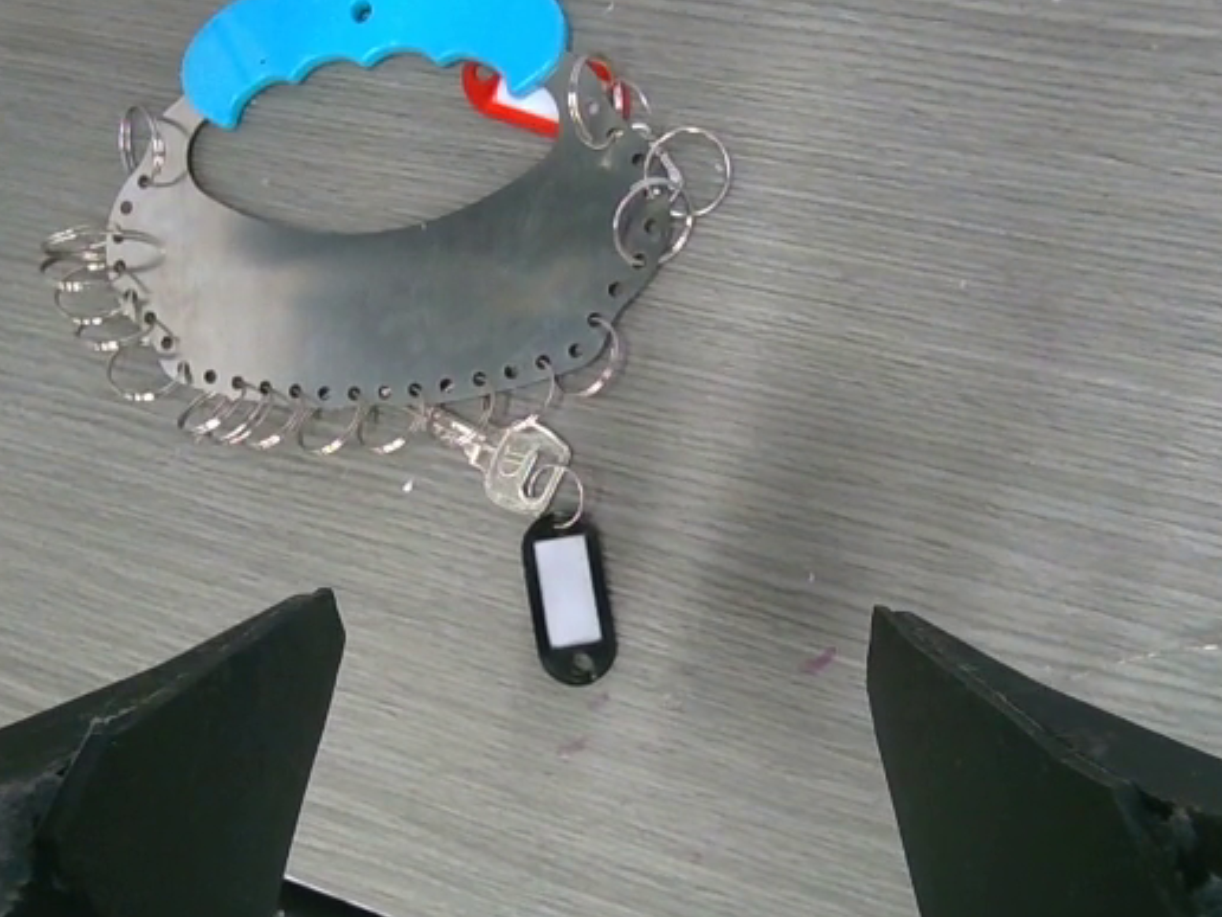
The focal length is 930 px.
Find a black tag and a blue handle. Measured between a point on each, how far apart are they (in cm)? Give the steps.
Black tag: pixel (560, 555), depth ≈ 25.5 cm
Blue handle: pixel (439, 10), depth ≈ 25.1 cm
Gap in the image plane ≈ 15.3 cm
Depth gap = 25.5 − 25.1 = 0.4 cm
Total distance = √(gap in the image plane² + depth gap²) = √(15.3² + 0.4²) = 15.3 cm
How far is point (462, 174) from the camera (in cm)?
25.9
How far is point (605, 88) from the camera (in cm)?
24.7
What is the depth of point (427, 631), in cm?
26.8
